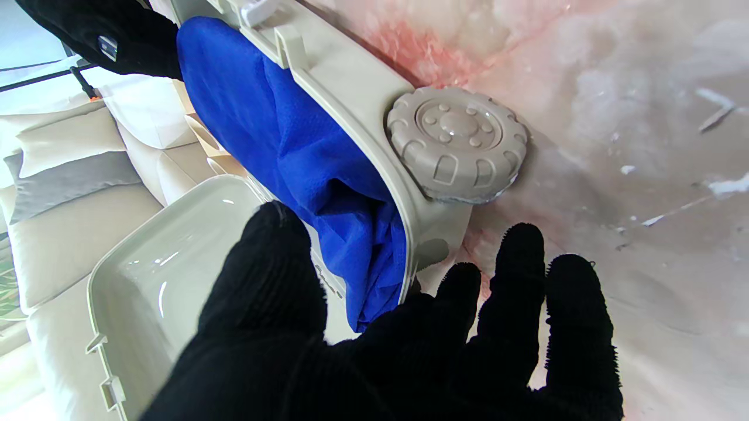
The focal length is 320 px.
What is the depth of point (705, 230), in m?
0.104
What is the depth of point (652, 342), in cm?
13.9
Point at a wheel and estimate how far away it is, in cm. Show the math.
Position in the image: (456, 144)
Endpoints: (390, 138), (526, 153)
Span in pixels = √((526 - 390)² + (153 - 138)²) = 137 px
Physical span ≈ 5.2 cm
Distance from the camera = focal length · physical span / span in pixels = 320 · 5.2 / 137 = 12.1 cm
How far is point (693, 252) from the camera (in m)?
0.110
